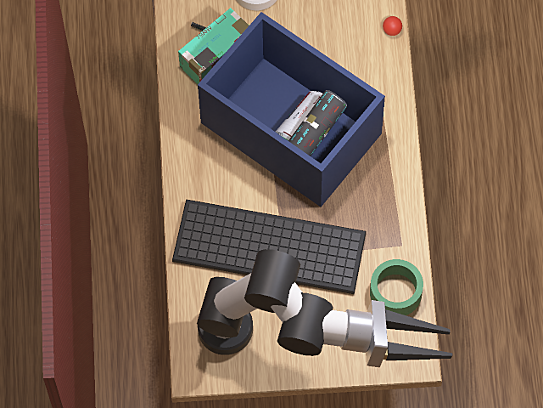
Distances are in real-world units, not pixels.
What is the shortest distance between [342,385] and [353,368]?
40 mm

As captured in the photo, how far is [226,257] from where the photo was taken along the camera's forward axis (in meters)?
4.316

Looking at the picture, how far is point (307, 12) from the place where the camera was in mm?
4544

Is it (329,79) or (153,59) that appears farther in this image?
(153,59)

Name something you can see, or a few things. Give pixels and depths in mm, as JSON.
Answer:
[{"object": "can", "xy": [318, 122], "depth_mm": 4306}]

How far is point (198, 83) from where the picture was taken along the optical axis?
14.681ft

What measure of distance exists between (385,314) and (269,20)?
676 millimetres

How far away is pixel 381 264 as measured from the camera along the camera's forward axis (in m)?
4.271

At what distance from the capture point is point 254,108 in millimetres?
4455

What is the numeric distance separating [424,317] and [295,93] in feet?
1.755

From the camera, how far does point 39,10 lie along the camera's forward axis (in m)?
4.343

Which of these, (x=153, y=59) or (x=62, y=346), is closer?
(x=62, y=346)

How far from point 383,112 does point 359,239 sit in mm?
250

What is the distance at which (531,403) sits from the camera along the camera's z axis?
510.7cm

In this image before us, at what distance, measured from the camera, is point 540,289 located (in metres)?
5.218

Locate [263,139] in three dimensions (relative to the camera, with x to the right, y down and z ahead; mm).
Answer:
(-15, -123, 4289)

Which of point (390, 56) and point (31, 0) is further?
point (31, 0)

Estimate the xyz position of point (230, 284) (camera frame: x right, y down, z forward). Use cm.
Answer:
(-7.6, 14.9, 413.8)
